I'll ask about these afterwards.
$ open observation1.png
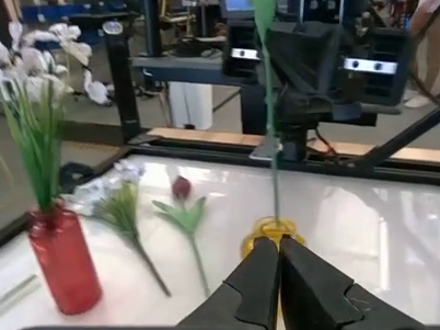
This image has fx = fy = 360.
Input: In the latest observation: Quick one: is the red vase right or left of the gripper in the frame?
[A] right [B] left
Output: [B] left
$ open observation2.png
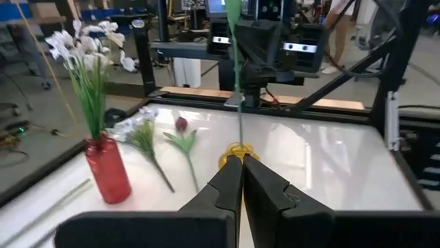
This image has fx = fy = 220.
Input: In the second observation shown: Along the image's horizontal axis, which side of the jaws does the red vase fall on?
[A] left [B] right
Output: [A] left
